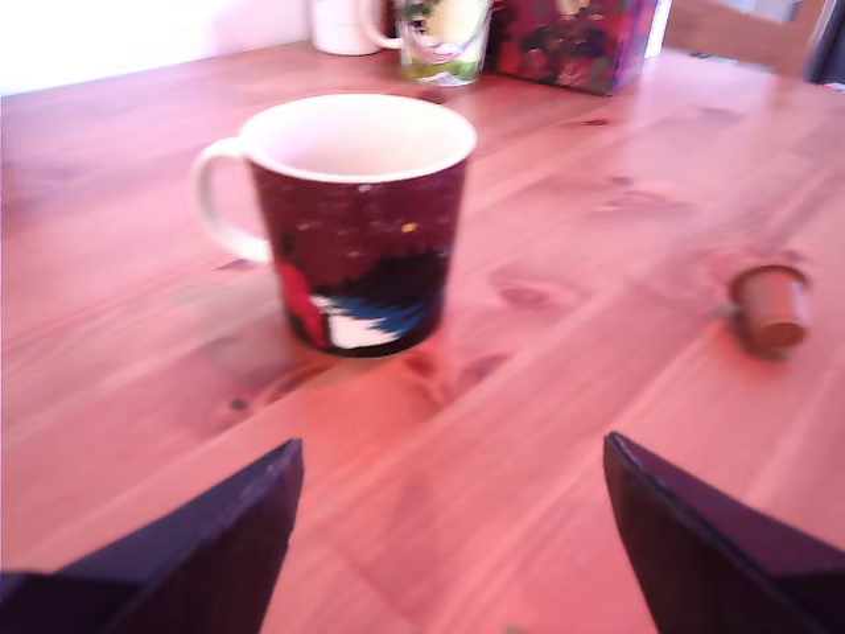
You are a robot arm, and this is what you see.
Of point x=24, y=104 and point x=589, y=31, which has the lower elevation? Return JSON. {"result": "point x=24, y=104"}
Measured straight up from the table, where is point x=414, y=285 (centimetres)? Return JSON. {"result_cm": 3.4}
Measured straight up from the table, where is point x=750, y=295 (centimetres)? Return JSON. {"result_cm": 1.6}
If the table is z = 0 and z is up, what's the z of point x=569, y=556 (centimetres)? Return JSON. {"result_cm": 0.0}
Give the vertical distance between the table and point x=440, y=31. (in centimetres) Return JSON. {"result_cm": 4.5}
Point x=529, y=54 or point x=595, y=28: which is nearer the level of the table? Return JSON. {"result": "point x=529, y=54"}
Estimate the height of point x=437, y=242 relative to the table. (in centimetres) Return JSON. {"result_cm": 5.0}
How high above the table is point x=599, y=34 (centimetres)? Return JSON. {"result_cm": 4.6}
